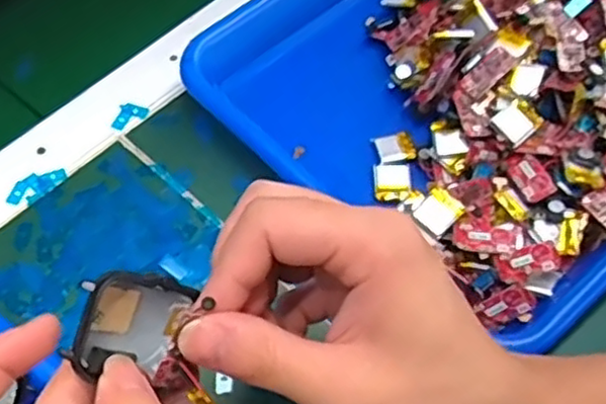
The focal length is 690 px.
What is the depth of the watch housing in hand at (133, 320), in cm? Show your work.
Edges: (134, 271), (91, 380)
Real size ≈ 3.9 cm
Size in the image = √((134 − 91)² + (380 − 271)²) = 117 px
Distance = focal length × real size ÷ size in the image = 690 × 3.9 ÷ 117 = 23.0 cm
